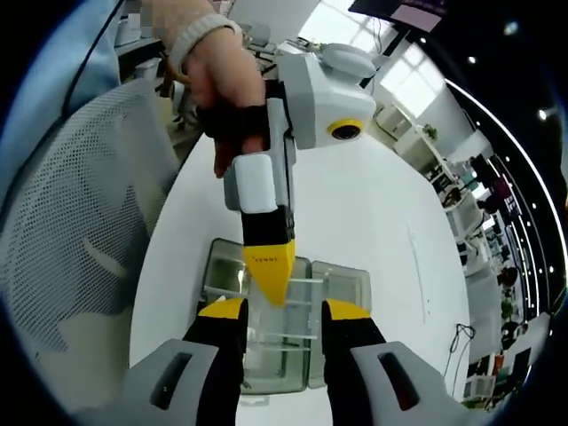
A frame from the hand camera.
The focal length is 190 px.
**Question:** Along the viewing direction, how far away is pixel x=352, y=209? Measure in cm.
**Answer:** 37.7 centimetres

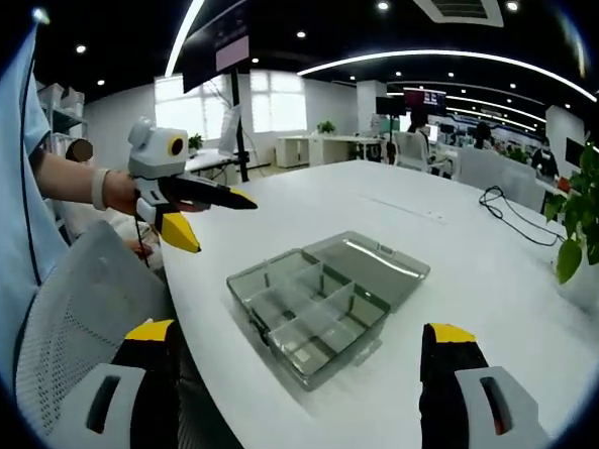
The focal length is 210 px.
**Question:** Along the viewing direction, how far away is pixel x=422, y=200? Measure in cm.
**Answer:** 59.5 centimetres

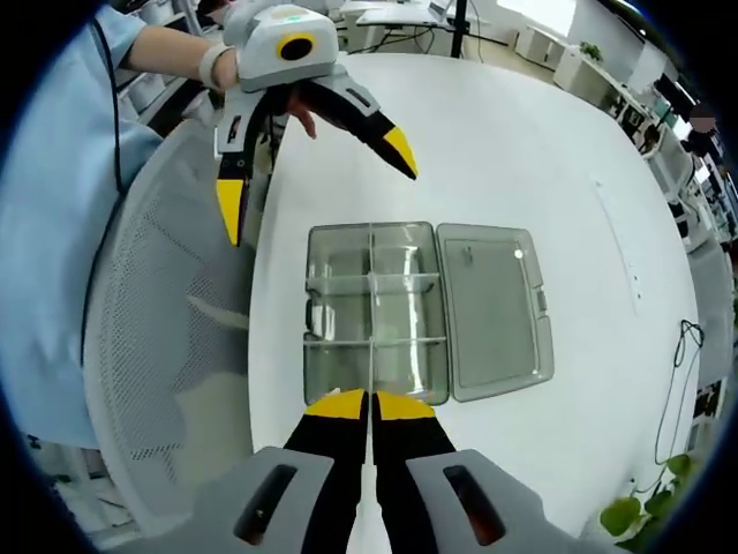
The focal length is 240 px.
**Question:** Along the viewing direction, how far away is pixel x=300, y=89? Measure in cm.
**Answer:** 15.5 centimetres

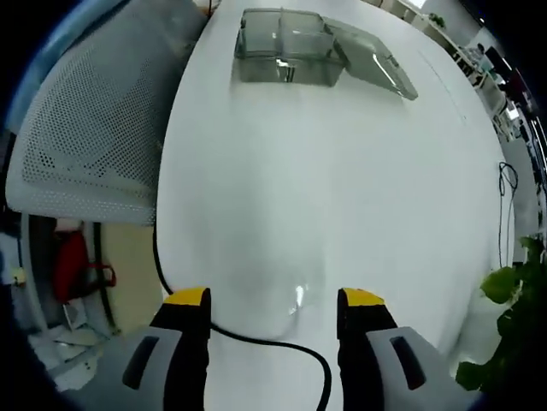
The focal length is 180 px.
**Question:** Along the viewing direction, how far away is pixel x=232, y=252? Measure in cm.
**Answer:** 14.3 centimetres

